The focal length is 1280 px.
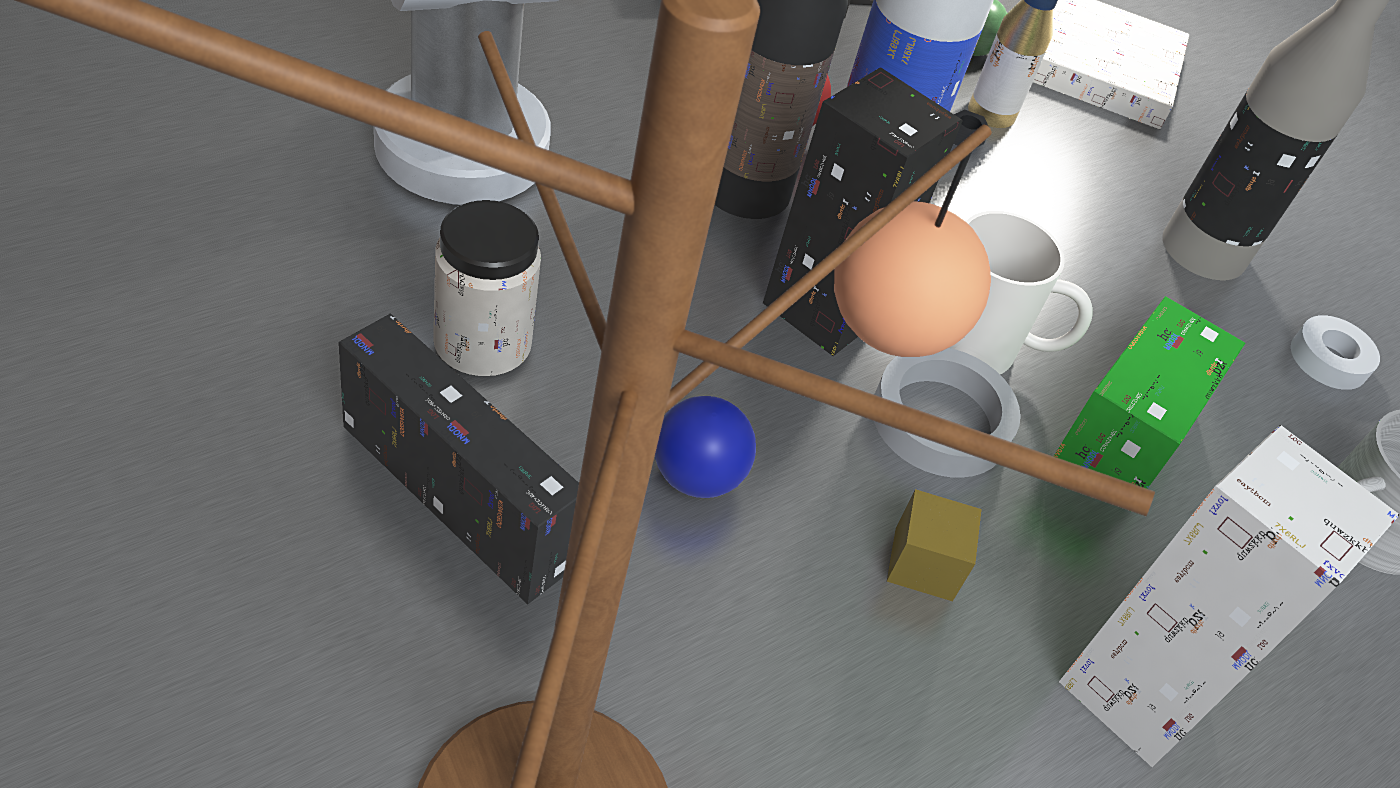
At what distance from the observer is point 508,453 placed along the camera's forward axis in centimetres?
74.4

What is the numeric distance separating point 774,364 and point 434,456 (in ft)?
1.401

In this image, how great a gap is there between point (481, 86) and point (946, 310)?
20.89 inches

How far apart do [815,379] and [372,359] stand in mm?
460

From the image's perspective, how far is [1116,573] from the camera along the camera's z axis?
2.858ft

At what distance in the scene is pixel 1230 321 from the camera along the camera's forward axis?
106.4 cm

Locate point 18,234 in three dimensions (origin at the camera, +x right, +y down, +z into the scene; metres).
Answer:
(-0.477, -0.112, 0.898)

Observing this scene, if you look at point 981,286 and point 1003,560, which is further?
point 1003,560

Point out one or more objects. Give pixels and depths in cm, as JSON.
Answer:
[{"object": "ball", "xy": [705, 447], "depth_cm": 80.4}]

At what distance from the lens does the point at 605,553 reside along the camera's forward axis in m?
0.468

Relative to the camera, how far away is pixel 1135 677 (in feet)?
2.474

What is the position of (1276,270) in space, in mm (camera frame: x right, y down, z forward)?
(503, -108, 1119)

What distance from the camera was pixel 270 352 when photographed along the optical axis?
869mm

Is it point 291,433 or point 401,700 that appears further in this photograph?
point 291,433

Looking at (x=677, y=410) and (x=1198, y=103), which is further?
(x=1198, y=103)

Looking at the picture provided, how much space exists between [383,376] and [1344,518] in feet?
1.748

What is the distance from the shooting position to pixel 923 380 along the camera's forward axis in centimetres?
95.7

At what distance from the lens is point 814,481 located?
87.8 cm
